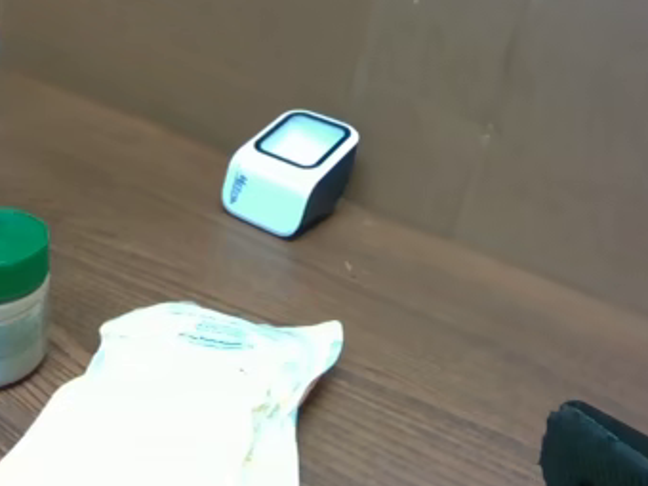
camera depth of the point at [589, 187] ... 23 inches
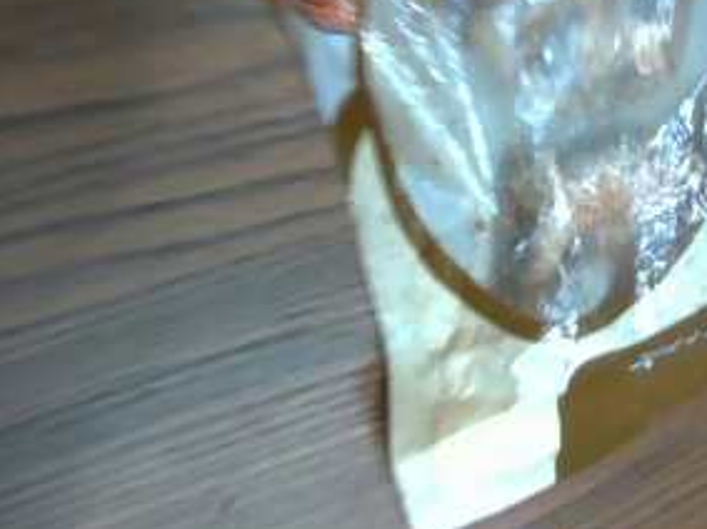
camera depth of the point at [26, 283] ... 7 inches
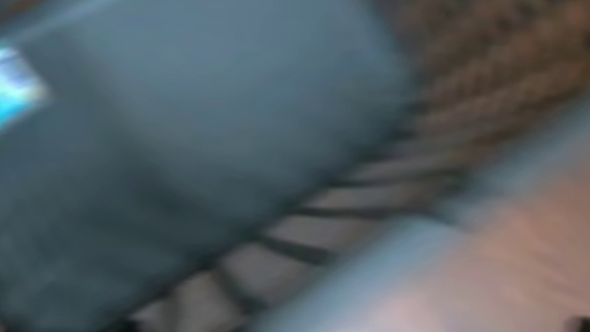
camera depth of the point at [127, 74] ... 18 inches
